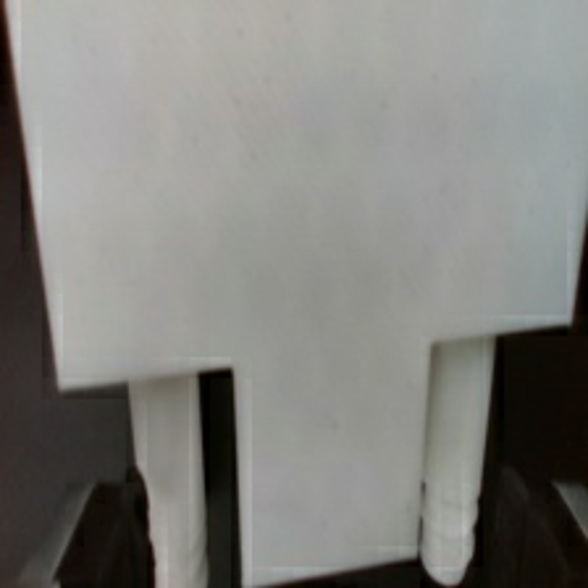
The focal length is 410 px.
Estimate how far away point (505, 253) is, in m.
0.09
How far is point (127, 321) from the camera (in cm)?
7.6
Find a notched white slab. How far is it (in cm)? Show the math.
Location: (290, 185)
Endpoints: (48, 292), (568, 292)
Size in the image = 568 − 48 = 520 px
True size ≈ 10.3 cm
Depth = focal length × true size / size in the image = 410 × 10.3 / 520 = 8.1 cm
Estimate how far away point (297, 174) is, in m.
0.08
